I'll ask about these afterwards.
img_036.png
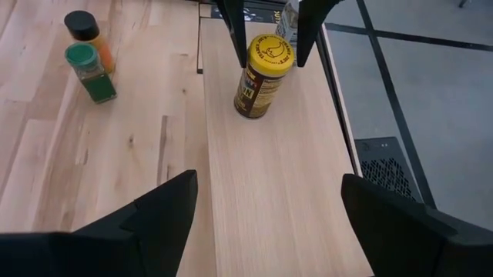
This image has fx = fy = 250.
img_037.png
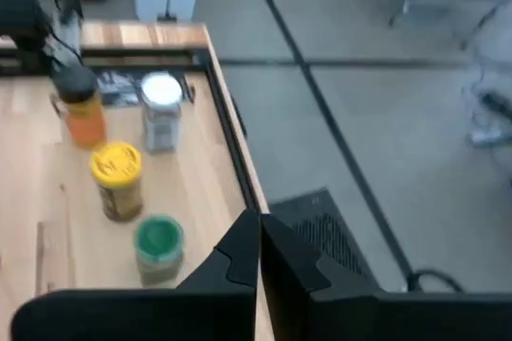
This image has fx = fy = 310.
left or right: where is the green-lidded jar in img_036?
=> left
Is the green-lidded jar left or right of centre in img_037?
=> left
